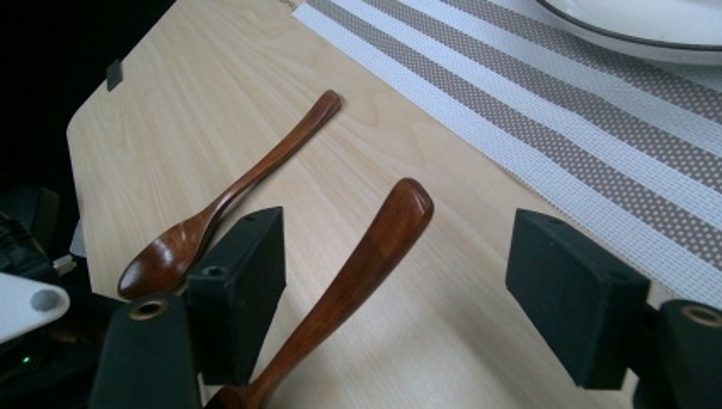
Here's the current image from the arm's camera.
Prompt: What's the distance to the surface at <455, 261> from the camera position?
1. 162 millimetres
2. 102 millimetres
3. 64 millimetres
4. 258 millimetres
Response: 1

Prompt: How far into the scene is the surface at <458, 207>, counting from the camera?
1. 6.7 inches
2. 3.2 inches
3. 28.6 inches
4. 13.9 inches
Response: 1

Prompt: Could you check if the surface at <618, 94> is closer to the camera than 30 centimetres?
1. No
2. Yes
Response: 2

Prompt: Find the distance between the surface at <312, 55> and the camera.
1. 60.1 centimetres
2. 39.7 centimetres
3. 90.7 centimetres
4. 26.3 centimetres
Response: 4

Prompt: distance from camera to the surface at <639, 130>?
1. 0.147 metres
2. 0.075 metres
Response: 1

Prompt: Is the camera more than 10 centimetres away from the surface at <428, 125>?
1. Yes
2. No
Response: 1

